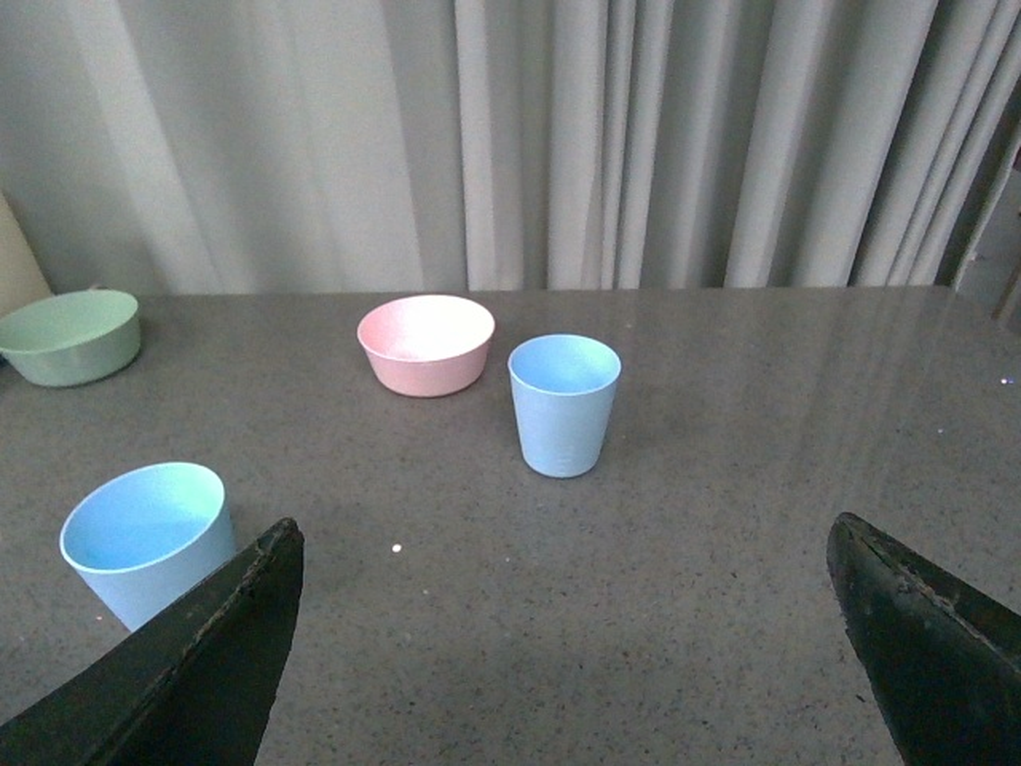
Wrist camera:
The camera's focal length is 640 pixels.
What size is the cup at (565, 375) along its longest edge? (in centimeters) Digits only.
10.3
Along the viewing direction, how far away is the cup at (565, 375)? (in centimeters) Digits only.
47.3
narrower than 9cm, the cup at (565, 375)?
yes
